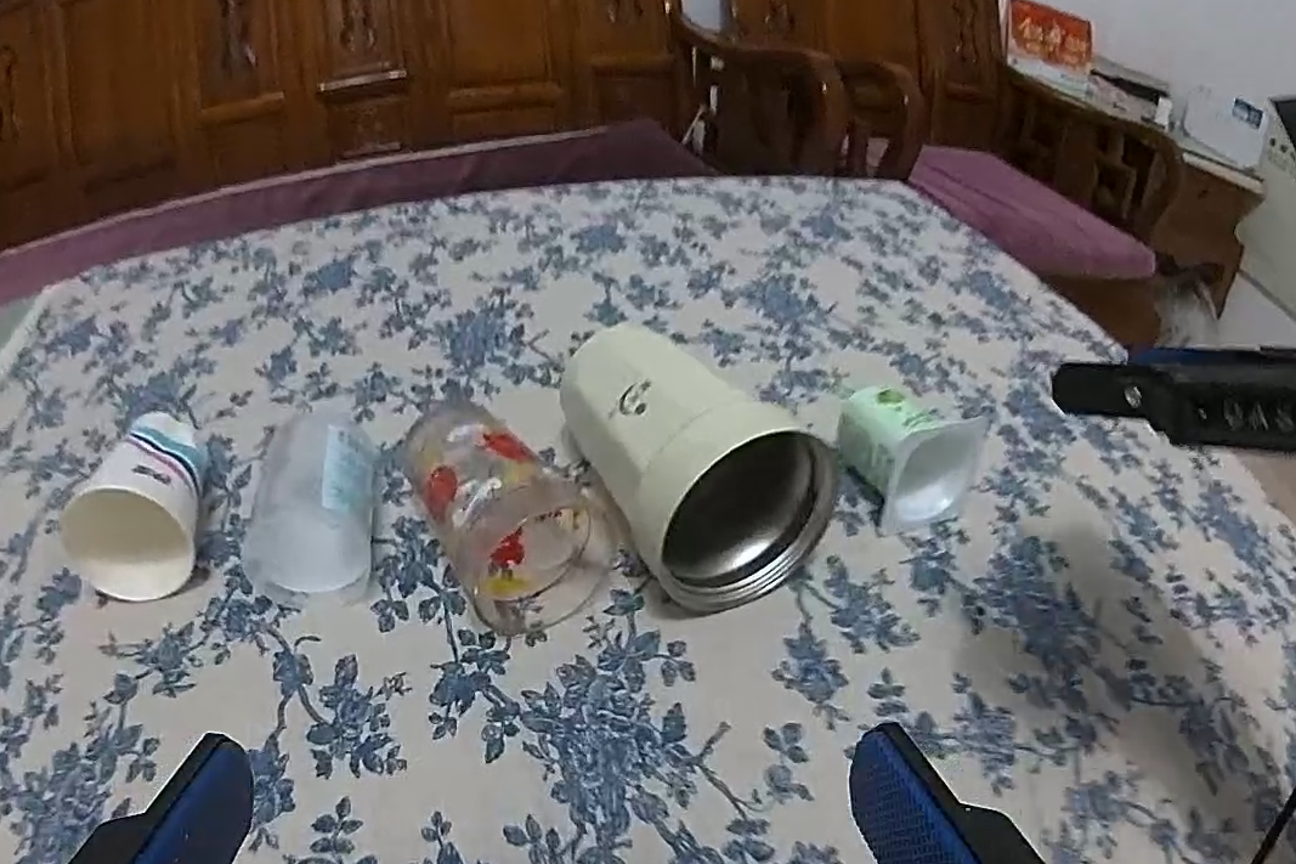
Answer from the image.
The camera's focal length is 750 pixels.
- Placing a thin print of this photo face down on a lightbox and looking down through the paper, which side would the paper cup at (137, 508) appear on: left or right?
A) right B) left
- A
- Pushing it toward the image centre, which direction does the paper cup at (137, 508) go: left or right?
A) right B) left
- A
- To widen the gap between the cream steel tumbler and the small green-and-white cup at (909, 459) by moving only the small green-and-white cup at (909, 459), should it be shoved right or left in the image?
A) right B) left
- A
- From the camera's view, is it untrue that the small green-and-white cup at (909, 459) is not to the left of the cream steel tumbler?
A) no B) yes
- A
